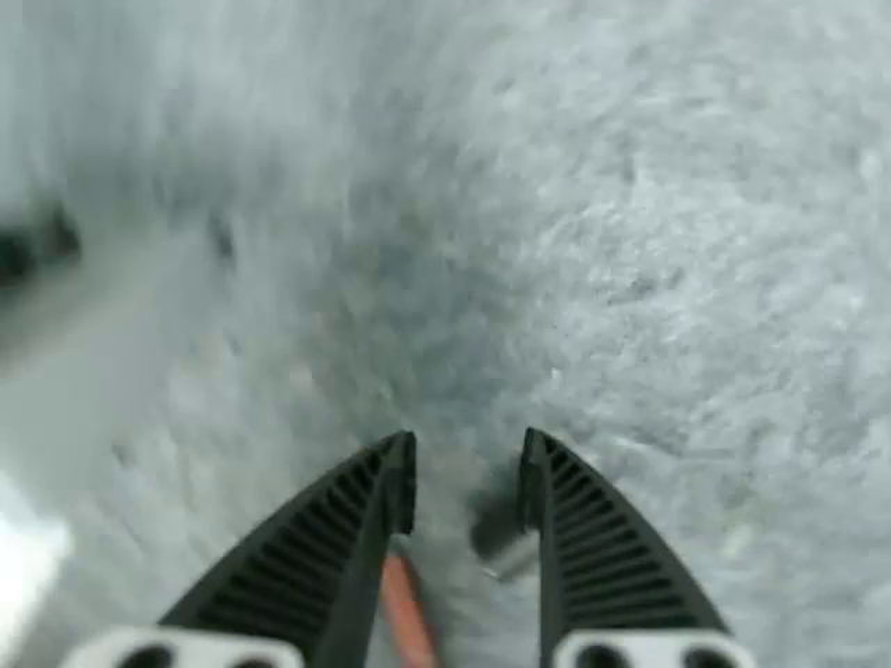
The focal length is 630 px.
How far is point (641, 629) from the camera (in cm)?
8.1
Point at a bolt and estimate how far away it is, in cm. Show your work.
Position in the image: (499, 535)
Edge pixels: (489, 487), (514, 578)
Span in the image = sqrt((514 - 489)^2 + (578 - 487)^2) = 94 px
Physical span ≈ 2.5 cm
Distance from the camera = focal length * physical span / span in the image = 630 * 2.5 / 94 = 16.8 cm
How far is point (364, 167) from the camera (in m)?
0.201
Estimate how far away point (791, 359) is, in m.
0.162
